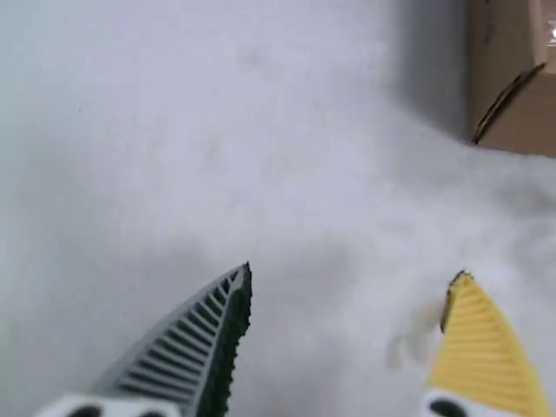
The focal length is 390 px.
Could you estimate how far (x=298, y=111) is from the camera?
0.614 feet

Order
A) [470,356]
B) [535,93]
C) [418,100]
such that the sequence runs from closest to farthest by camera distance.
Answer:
[470,356] → [535,93] → [418,100]

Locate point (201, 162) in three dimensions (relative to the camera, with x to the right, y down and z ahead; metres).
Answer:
(-0.036, -0.021, 0.180)

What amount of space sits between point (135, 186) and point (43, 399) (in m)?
0.090

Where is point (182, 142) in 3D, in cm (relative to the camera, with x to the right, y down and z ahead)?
(-4.5, -3.1, 18.4)

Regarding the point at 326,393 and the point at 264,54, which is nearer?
the point at 326,393

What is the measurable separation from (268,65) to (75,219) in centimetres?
11.6

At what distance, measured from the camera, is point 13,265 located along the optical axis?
166 mm

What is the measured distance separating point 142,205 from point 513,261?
0.518ft

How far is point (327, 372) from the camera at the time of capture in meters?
0.148

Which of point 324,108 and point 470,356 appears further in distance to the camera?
point 324,108

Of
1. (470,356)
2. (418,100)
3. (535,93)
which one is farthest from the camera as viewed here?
(418,100)

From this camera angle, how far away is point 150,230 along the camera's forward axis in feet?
0.556

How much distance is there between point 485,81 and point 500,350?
11.5 centimetres

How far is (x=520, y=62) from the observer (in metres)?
0.132

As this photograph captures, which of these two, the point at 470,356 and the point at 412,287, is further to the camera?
the point at 412,287

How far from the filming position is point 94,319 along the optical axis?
0.518 feet

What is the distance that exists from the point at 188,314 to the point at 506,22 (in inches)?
5.94

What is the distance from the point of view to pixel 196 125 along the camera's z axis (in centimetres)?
18.7

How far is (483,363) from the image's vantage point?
8.6cm

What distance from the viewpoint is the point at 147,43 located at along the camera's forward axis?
206 mm

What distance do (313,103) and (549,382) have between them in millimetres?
149

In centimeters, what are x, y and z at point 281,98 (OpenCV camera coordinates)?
(0.1, -5.4, 19.0)
